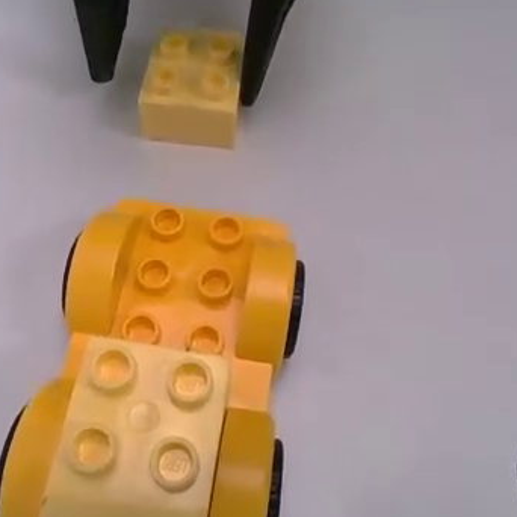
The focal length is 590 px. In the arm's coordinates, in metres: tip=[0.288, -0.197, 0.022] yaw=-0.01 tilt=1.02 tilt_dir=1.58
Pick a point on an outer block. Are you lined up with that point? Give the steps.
Outer block: at (132, 476)
Spot straight below the gripper: (240, 486)
Error right in the picture ≈ -0.020 m
Error up in the picture ≈ 0.001 m
Picture right, in the arm's axes = (cos(yaw), sin(yaw)) = (cos(-0.01), sin(-0.01)) = (1.000, -0.010)
Picture up, in the arm's axes = (-sin(yaw), cos(yaw)) = (0.010, 1.000)
Move = error right × picture right + error up × picture up = -0.020 × (1.000, -0.010) + 0.001 × (0.010, 1.000) = (-0.020, 0.001) m
New position = tip + move = (0.288, -0.197) + (-0.020, 0.001) = (0.268, -0.196) m
Length of the move = √((-0.020)² + 0.001²) = 0.02002 m
Lined up (within 0.02 m)? 0.02002 ≥ 0.02, so no
